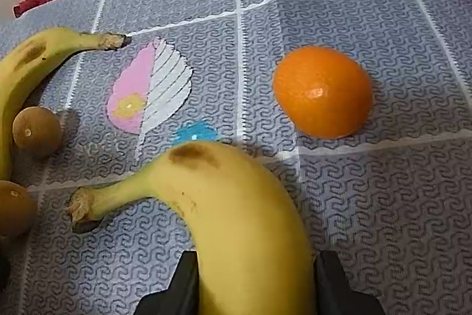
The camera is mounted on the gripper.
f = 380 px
If the orange @ (323, 90) tows the small brown fruit @ (35, 126) behind it, which way is the pair heading in the image, left or right?
a) left b) right
b

In image pixels, stepping by dx = x of the orange @ (323, 90) minus x of the small brown fruit @ (35, 126) moves you which way, right or left?
a) right b) left
a

